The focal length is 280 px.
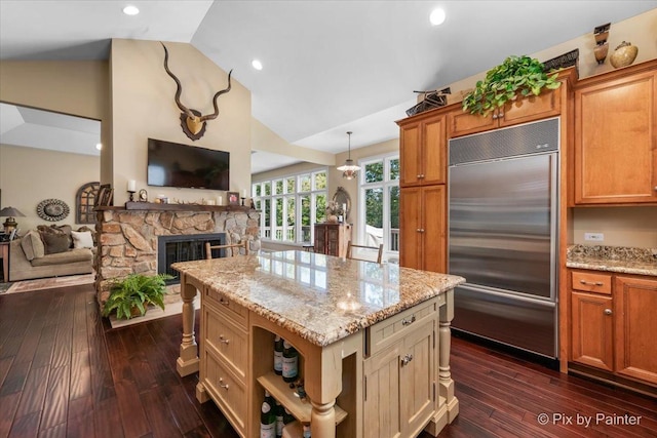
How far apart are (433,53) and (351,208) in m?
4.01

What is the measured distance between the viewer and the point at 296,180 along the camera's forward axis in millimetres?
8508

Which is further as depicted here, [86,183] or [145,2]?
[86,183]

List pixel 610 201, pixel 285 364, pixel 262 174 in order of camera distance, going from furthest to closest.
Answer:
1. pixel 262 174
2. pixel 610 201
3. pixel 285 364

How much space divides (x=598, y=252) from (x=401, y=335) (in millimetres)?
2337

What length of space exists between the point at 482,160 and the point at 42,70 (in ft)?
17.4

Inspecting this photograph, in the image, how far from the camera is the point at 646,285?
196 centimetres

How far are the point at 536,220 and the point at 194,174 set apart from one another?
13.6 feet

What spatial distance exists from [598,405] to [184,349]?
2.96 metres

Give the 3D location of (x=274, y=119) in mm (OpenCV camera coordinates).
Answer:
(-1025, -1895, 5406)

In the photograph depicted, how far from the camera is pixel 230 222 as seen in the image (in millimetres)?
4582

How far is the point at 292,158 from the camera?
636 centimetres

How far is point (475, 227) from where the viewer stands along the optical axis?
2.72 metres

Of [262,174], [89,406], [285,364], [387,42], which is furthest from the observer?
[262,174]

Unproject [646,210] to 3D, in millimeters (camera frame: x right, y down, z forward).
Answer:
(2579, -67, 2307)

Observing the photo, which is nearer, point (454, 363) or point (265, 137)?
point (454, 363)

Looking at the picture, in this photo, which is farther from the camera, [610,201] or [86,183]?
[86,183]

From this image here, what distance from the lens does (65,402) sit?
187cm

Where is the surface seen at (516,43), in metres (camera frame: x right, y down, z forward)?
(1.85, -1.72, 2.79)

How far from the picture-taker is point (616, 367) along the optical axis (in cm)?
206

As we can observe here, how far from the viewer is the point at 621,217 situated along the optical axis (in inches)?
94.7

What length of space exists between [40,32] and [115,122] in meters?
1.02

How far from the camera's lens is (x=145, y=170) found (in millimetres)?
3779
